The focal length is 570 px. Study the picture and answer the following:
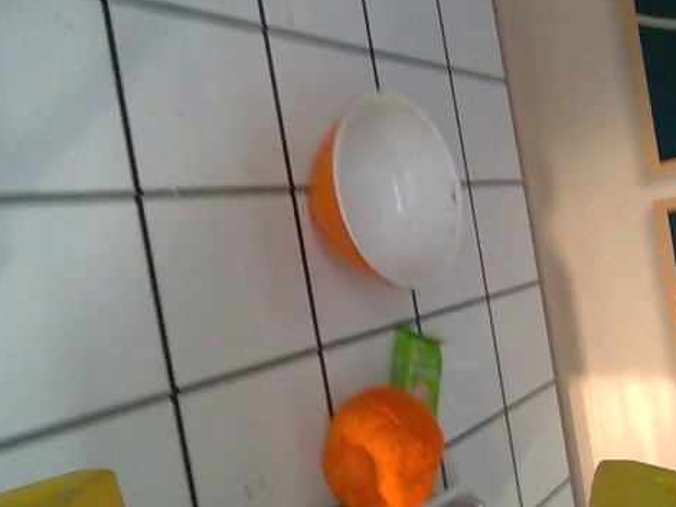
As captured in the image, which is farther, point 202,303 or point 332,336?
point 332,336

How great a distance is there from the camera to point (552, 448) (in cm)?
53.5

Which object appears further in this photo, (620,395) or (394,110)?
(620,395)

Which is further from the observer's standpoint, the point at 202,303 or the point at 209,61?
the point at 209,61

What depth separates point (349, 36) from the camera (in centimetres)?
40.7

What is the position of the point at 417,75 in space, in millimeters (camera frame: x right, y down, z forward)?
(63, -141, 459)

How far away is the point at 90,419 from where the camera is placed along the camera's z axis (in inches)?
9.78

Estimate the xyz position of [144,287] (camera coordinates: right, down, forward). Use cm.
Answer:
(-9.4, 1.7, 27.6)

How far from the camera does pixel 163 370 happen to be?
0.906 feet

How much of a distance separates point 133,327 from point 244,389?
2.80 inches

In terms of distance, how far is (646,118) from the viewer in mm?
517

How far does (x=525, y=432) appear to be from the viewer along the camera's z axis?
50.3cm

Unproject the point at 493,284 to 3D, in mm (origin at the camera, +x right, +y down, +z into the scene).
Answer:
(137, 27, 499)

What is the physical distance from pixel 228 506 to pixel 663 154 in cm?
46.7

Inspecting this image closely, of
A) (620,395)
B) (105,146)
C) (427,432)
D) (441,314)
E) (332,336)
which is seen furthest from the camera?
(620,395)

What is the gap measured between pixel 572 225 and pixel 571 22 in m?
0.194

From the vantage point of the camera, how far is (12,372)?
0.230 metres

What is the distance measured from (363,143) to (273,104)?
0.201ft

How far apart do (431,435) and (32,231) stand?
0.227 meters

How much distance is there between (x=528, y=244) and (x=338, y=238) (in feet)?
0.981

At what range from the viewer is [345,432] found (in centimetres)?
31.5

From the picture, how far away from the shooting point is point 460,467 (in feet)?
1.410

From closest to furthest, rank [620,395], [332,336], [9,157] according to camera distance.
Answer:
[9,157] < [332,336] < [620,395]
